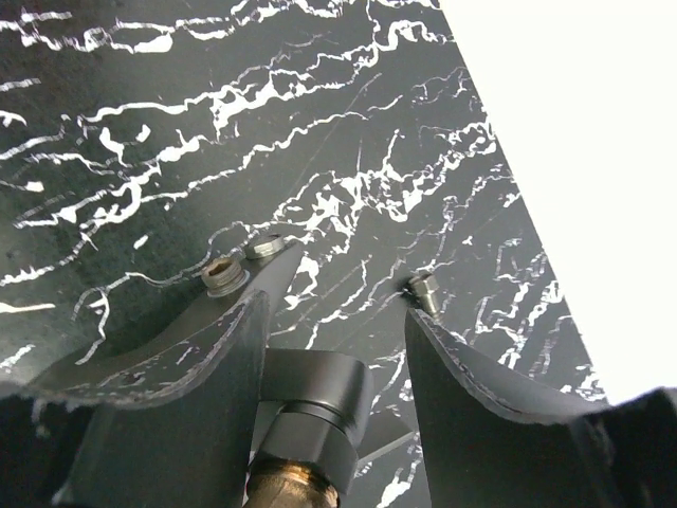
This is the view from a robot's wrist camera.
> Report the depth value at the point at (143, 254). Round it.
0.25m
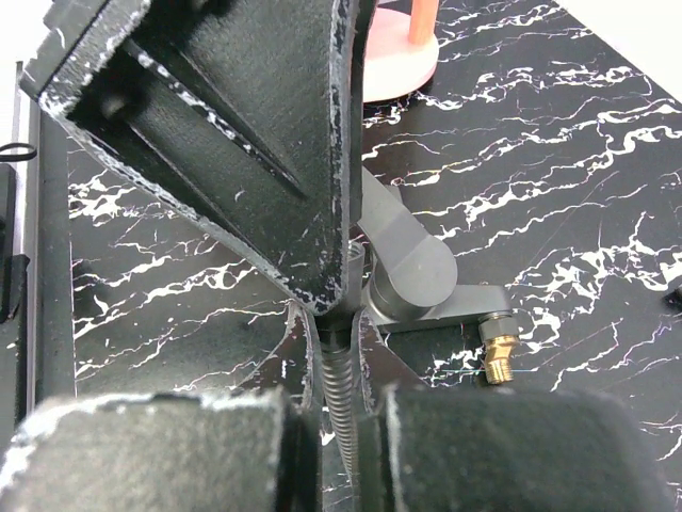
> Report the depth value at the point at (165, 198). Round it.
0.10m
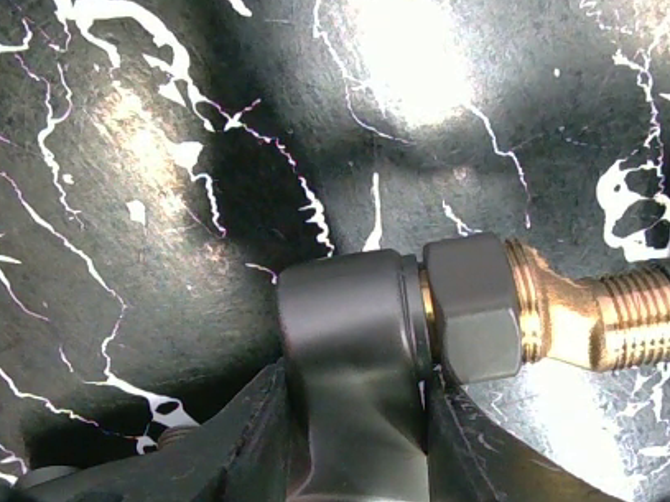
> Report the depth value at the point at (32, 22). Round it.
0.15m
